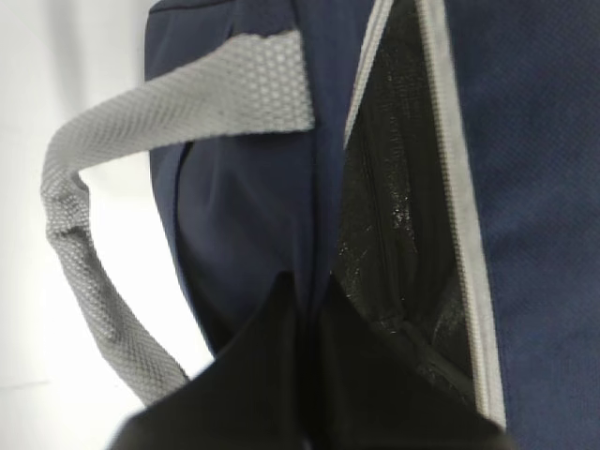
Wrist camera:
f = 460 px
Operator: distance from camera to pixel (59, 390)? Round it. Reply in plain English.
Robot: The distance between the lens and pixel (59, 390) is 13 inches.
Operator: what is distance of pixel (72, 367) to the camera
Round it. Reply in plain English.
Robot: The depth at pixel (72, 367) is 13 inches.
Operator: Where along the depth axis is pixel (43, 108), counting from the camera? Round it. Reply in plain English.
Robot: The camera sees pixel (43, 108) at a depth of 12 inches.
